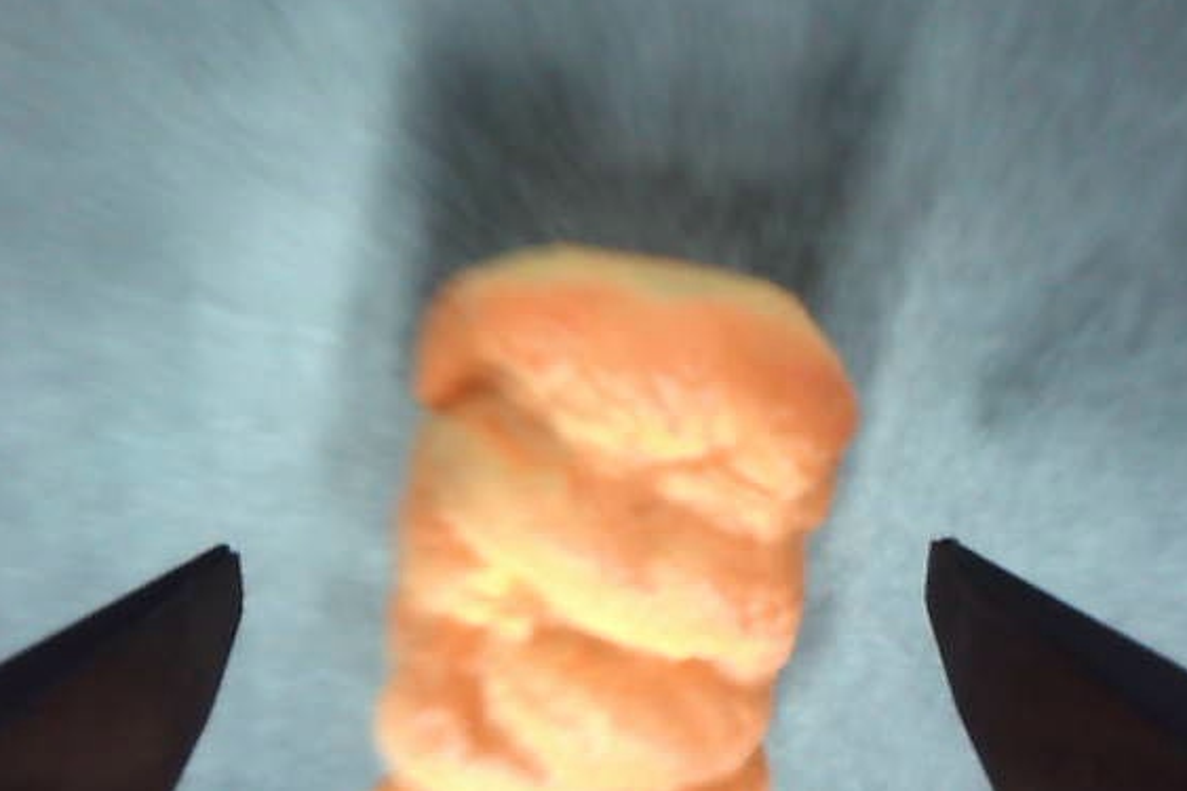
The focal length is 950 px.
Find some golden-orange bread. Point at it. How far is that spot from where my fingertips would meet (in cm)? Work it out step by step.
Where the fingertips would meet: pixel (591, 573), depth: about 12.3 cm
Golden-orange bread: pixel (610, 541), depth: about 12.0 cm
Forward = object depth - fingertip depth = 12.0 - 12.3 = -0.3 cm
Right of the fingertips: about 0.2 cm
Down from the fingertips: about -0.5 cm
Distance = sqrt(forward^2 + right^2 + down^2) = sqrt((-0.3)^2 + 0.2^2 + (-0.5)^2) = 0.6 cm
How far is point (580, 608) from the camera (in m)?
0.123
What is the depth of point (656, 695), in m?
0.124
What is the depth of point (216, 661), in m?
0.116
